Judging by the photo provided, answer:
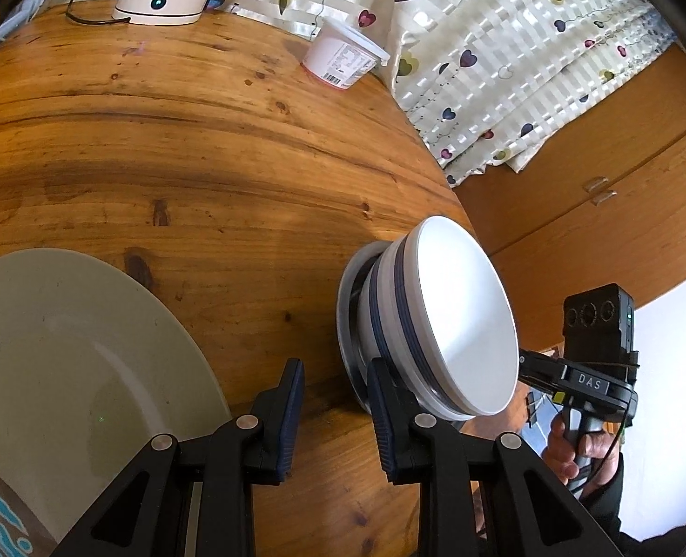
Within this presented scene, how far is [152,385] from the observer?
0.079m

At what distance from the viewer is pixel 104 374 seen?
0.234ft

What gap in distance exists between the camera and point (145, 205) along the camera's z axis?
0.427ft

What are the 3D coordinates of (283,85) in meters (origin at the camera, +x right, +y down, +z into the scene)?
(-0.068, -0.230, 0.278)

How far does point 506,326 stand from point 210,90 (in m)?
0.309

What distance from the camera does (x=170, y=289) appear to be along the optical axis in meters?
0.124

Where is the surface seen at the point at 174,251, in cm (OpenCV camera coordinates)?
(-8.9, -1.6, 13.3)

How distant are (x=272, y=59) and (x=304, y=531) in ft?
1.593

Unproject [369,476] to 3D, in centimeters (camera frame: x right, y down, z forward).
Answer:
(1.8, 12.1, 14.4)

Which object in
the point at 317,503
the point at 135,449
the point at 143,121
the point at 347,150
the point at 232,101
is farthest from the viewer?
the point at 347,150

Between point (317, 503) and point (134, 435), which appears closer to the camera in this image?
point (134, 435)

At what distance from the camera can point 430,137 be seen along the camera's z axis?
0.915 metres

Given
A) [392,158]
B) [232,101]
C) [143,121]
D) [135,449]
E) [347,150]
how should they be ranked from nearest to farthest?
1. [135,449]
2. [143,121]
3. [232,101]
4. [347,150]
5. [392,158]

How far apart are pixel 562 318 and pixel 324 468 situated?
1.010 meters

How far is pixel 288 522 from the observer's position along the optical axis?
105 millimetres

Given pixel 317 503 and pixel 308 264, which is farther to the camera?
pixel 308 264

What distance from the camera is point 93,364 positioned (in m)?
0.070

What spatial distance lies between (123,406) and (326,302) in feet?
0.435

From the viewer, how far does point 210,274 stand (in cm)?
14.2

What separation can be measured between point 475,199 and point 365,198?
0.925 meters

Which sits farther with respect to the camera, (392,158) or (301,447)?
(392,158)

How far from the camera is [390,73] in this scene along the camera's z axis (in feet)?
1.708

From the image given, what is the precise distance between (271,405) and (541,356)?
0.188 meters
